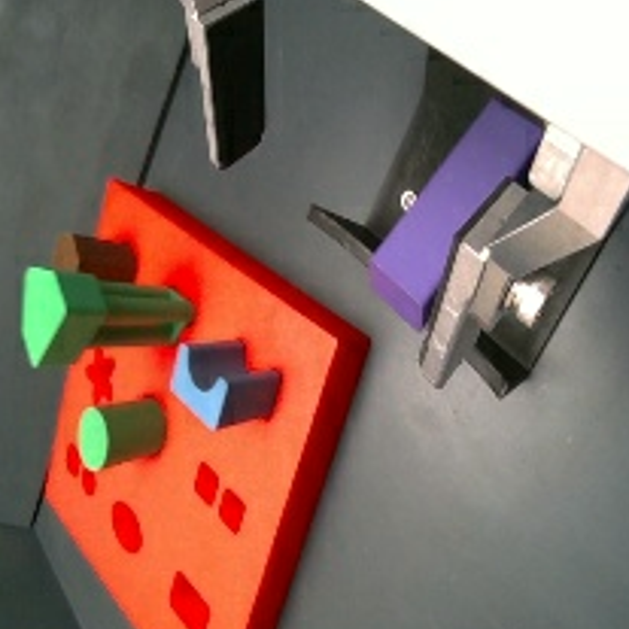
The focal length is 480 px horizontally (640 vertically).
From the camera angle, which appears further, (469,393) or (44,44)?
(44,44)

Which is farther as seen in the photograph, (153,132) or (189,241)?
(153,132)

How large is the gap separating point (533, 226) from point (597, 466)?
19.8 cm

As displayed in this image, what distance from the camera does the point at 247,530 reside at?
1.000ft

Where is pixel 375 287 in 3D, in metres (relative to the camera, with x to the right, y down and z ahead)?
(0.030, -0.010, 0.242)

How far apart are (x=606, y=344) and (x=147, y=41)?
1.212ft

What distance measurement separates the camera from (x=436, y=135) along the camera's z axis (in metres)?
0.291

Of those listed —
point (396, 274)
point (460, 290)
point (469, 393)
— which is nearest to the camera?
point (460, 290)

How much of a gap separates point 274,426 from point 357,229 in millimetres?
104

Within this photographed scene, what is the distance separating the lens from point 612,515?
9.77 inches

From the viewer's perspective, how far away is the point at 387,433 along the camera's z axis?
0.311 metres

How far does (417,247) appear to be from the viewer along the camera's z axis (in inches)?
9.02

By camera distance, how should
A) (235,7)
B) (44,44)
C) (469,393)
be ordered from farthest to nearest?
(44,44) → (469,393) → (235,7)

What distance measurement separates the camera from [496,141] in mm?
247

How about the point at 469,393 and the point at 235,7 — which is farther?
the point at 469,393

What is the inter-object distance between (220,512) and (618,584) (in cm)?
23.2

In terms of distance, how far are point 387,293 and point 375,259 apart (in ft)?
0.049

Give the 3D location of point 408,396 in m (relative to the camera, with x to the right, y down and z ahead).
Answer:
(0.060, 0.039, 0.305)

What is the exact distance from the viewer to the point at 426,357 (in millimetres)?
137

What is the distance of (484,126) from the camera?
0.827 ft

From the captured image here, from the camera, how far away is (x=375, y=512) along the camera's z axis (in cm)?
31.5

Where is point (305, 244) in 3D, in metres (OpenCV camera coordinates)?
(-0.007, -0.038, 0.344)

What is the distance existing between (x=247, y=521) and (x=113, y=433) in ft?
0.323
